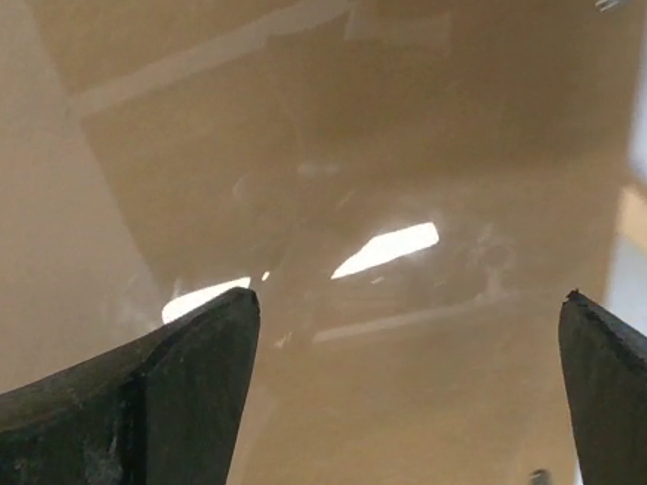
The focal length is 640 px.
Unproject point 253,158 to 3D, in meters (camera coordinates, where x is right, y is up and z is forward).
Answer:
(-0.023, 0.029, 0.227)

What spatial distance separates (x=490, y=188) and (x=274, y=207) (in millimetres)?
77

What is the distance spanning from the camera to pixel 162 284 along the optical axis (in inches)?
9.59

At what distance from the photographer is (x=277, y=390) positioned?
25.6 cm

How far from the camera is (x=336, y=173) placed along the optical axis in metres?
0.227

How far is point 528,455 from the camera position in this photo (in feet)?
0.862

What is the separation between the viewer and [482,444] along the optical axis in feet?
0.856

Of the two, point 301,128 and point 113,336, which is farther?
point 113,336

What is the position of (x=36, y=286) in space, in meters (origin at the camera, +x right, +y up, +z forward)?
(-0.099, -0.015, 0.246)

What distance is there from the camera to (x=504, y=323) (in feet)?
0.797

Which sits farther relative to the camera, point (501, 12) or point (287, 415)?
point (287, 415)

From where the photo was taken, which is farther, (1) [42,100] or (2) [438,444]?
(2) [438,444]

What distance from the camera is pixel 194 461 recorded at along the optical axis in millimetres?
116

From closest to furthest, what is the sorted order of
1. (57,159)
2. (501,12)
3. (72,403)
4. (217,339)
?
(72,403) < (217,339) < (501,12) < (57,159)

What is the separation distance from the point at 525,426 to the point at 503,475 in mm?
25

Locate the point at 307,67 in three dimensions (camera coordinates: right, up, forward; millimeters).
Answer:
(-5, 58, 216)

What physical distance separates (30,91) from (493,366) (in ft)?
0.624

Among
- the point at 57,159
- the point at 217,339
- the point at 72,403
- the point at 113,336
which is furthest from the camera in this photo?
the point at 113,336

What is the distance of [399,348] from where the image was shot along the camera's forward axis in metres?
0.248

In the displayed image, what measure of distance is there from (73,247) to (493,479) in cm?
18.8

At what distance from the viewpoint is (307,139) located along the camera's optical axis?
22.4 centimetres

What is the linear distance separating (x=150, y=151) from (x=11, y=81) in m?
0.047
